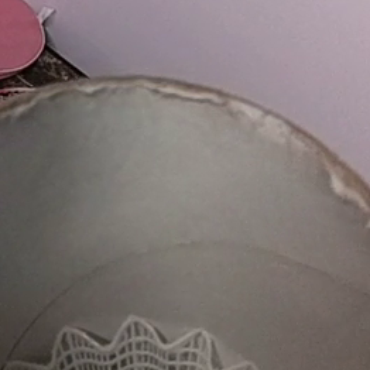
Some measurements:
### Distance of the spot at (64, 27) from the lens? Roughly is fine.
Approximately 26 in.

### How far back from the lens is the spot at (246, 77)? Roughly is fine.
Looks like 24 in.

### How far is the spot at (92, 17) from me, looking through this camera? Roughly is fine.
Maybe 25 in.

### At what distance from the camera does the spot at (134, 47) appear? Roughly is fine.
The spot at (134, 47) sits about 25 in away.

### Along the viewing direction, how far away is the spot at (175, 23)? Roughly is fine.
Roughly 24 in from the viewpoint.

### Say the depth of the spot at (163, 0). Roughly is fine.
Approximately 23 in.

